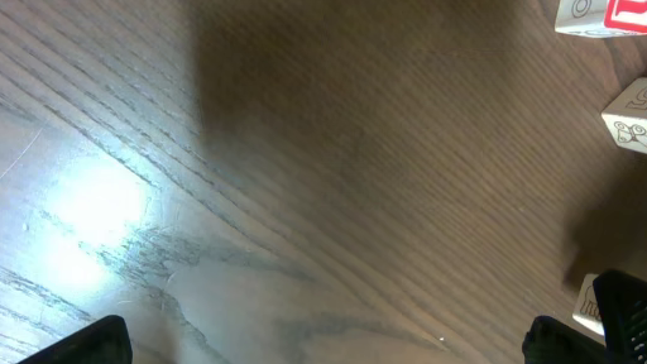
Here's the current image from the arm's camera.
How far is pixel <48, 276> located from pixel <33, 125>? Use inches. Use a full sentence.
The estimated distance from pixel <33, 125> to pixel <48, 276> is 2.8 in.

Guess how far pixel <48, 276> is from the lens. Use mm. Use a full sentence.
The distance between the lens and pixel <48, 276> is 190 mm.

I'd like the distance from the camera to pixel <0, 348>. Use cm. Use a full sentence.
The distance from the camera to pixel <0, 348> is 19.4 cm.

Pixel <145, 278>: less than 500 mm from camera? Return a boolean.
True

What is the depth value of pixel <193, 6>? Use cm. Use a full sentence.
The camera sees pixel <193, 6> at a depth of 17.5 cm.

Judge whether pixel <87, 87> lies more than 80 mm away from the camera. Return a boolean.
True

